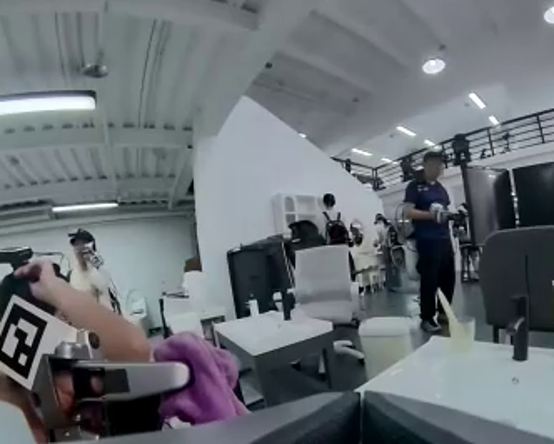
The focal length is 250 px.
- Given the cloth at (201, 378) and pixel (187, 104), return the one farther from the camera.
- Pixel (187, 104)
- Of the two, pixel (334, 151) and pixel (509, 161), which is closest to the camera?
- Pixel (509, 161)
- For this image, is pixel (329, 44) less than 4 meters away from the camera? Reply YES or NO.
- NO
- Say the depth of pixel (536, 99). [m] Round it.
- Around 3.5 meters
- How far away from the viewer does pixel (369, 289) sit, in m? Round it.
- Around 4.7 meters
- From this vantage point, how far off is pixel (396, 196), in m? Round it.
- Around 7.1 meters
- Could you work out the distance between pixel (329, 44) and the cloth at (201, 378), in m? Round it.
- Around 7.1 meters
